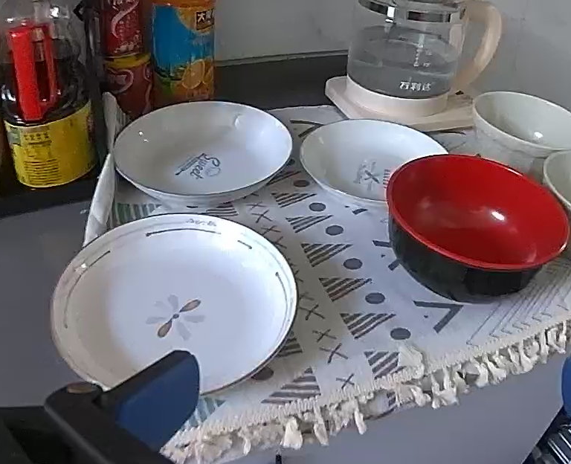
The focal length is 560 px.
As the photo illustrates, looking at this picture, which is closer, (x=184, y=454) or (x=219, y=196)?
(x=184, y=454)

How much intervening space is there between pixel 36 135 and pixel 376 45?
431 mm

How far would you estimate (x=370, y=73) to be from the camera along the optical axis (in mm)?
710

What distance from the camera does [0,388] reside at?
409 millimetres

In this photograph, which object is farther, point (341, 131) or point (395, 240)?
point (341, 131)

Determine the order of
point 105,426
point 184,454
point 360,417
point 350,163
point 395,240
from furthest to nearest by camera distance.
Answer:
1. point 350,163
2. point 395,240
3. point 360,417
4. point 184,454
5. point 105,426

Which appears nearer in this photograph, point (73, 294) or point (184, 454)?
point (184, 454)

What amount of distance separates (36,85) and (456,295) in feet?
1.494

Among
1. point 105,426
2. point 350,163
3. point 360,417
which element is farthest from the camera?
point 350,163

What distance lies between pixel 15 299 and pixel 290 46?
1.815ft

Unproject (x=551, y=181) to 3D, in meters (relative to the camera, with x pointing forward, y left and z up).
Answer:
(0.558, -0.291, 0.057)

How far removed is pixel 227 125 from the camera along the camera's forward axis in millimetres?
695

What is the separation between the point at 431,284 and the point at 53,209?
1.366ft

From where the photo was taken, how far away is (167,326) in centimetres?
45.9

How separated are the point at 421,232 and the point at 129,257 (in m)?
0.281

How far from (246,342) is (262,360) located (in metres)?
0.048

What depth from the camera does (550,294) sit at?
0.508 m

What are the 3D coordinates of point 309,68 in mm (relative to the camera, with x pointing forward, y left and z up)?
(831, -33, 251)

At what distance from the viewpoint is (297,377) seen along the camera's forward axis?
42.6cm

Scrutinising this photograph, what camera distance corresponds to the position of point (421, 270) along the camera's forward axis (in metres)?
0.460

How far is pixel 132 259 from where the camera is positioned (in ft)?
1.667

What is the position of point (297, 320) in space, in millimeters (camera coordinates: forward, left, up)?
(470, -9, -75)

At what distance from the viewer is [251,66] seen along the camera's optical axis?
80.1 cm
